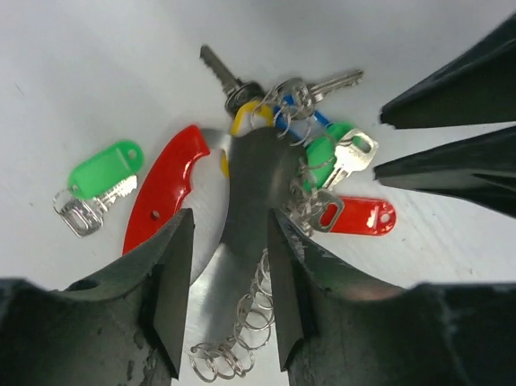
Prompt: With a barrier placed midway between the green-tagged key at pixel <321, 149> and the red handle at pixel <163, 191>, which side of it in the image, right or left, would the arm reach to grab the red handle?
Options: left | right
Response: left

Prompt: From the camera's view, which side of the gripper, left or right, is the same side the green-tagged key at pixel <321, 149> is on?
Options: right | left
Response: right

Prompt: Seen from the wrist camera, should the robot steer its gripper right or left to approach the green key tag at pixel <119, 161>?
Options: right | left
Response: left

